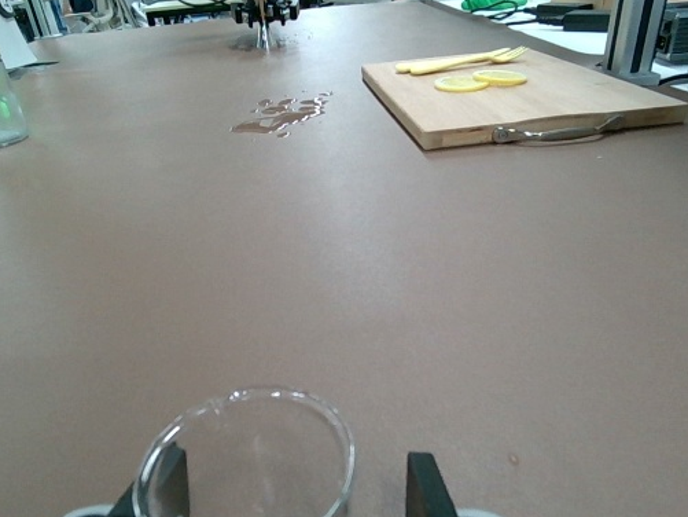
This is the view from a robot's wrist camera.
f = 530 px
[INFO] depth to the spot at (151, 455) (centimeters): 13.7
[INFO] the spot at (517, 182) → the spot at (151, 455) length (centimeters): 32.5
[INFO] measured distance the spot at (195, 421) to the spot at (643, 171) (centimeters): 37.7
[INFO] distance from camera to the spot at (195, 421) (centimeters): 13.2
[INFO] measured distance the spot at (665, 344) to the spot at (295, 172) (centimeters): 29.7
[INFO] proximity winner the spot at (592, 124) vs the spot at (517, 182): spot at (517, 182)
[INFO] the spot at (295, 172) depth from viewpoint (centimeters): 43.9
